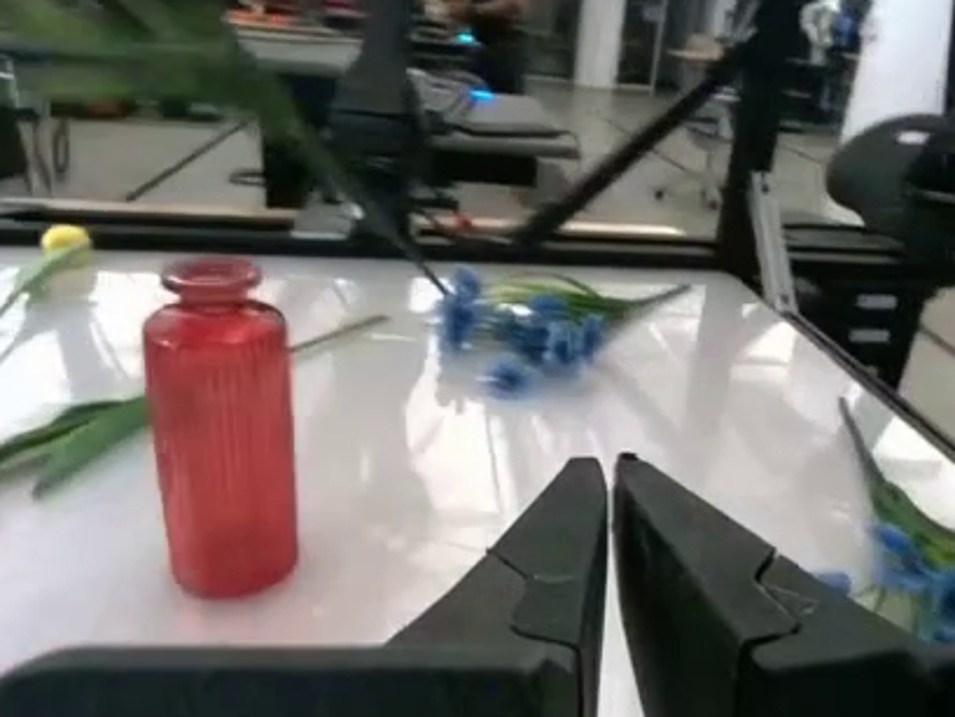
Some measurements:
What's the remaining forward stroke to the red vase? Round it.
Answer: 15 centimetres
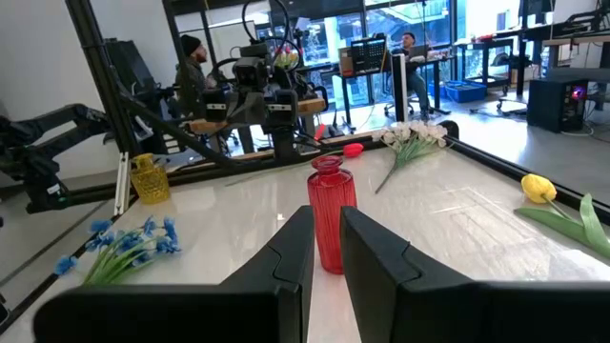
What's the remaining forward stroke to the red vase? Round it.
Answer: 20 centimetres
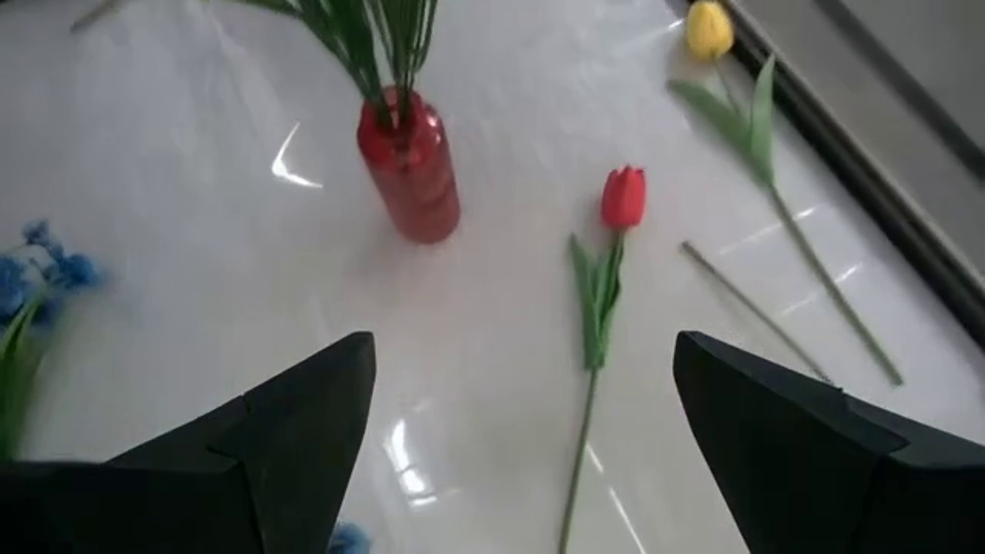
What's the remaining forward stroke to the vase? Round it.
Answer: 19 centimetres
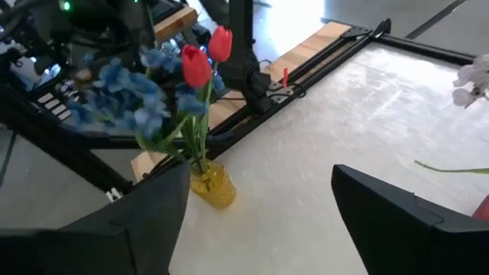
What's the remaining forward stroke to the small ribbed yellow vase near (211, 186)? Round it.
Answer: 28 centimetres
